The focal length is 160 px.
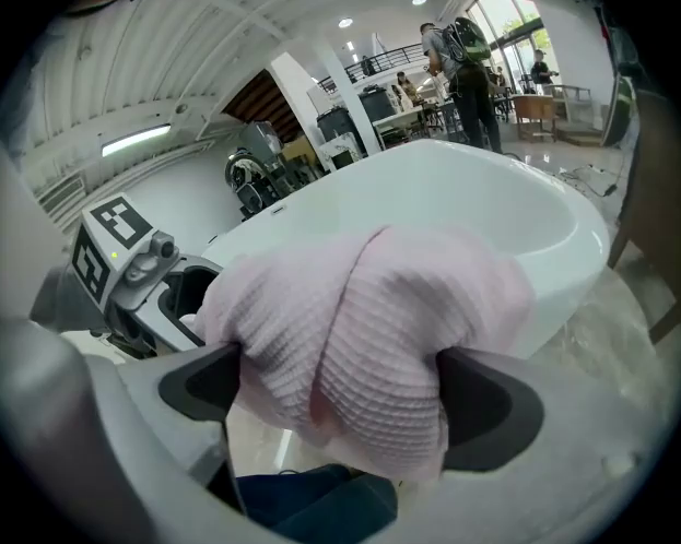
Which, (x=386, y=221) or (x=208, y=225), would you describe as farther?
(x=208, y=225)

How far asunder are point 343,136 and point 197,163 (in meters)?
3.711

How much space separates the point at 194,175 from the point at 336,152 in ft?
11.419

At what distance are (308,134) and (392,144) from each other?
1.435 metres

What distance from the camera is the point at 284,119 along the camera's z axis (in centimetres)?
298.4

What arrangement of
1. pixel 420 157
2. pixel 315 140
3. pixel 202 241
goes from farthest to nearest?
pixel 202 241
pixel 315 140
pixel 420 157

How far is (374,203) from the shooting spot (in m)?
0.648

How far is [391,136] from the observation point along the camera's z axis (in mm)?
2154

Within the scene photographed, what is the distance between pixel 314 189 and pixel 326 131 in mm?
2573

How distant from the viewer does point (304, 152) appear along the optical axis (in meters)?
2.424

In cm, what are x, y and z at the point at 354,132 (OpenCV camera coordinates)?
(24.3, -228.8, 221.7)

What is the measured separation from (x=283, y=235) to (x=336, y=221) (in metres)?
0.286

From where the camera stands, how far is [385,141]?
2.220 meters

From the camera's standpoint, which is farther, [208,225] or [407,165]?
[208,225]

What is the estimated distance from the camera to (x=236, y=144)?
11.973ft

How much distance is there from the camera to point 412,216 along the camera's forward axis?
2.011ft

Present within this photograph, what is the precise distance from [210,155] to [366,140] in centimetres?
399.5

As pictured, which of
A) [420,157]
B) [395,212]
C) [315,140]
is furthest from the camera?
[315,140]

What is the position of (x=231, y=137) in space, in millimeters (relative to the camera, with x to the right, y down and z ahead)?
(-3032, -3743, 3264)

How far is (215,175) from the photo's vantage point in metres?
3.205

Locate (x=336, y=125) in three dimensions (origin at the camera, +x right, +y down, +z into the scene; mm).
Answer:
(-62, -2422, 2170)

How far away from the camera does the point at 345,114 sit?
79.86 inches

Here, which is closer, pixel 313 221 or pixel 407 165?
pixel 407 165
